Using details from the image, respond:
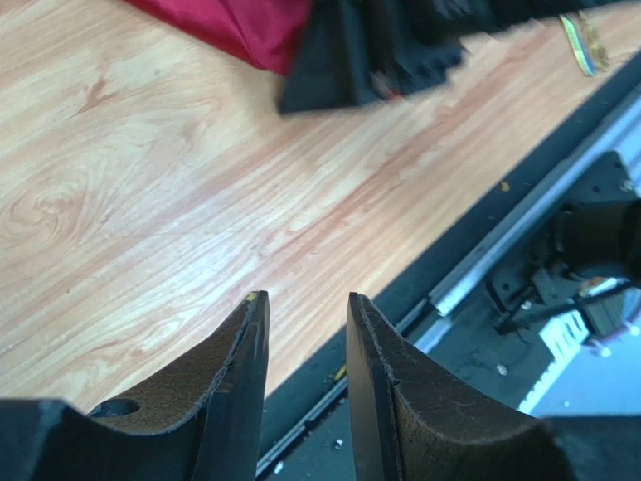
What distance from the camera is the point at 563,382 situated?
461 millimetres

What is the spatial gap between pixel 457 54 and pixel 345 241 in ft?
0.452

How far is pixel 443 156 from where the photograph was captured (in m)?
0.410

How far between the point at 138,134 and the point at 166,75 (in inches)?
1.56

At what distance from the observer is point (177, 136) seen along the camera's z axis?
0.314 m

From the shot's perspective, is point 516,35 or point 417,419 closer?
point 417,419

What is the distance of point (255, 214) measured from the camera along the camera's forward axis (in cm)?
33.7

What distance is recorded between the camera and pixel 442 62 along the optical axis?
288 mm

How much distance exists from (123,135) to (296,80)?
103mm

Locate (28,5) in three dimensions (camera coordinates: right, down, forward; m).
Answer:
(-0.154, -0.124, 0.278)

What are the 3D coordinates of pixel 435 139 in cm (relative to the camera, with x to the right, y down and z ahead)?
(8.7, -7.6, 40.7)

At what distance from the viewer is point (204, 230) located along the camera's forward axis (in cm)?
32.1

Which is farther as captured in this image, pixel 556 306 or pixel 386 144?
pixel 556 306

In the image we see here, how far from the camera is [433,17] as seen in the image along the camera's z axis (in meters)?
0.249

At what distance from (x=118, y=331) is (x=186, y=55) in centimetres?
16.5

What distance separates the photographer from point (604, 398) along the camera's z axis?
19.14 inches

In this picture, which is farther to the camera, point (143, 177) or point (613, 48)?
point (613, 48)

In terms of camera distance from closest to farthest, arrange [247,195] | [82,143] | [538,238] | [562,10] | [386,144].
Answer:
[562,10], [82,143], [247,195], [386,144], [538,238]

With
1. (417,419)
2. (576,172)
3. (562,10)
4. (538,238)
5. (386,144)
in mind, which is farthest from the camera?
(576,172)

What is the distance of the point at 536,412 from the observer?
443 millimetres

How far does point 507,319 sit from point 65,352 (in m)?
0.318

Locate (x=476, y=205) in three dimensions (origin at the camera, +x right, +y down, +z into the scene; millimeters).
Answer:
(122, -28, 426)

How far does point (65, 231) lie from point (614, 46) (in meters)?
0.510
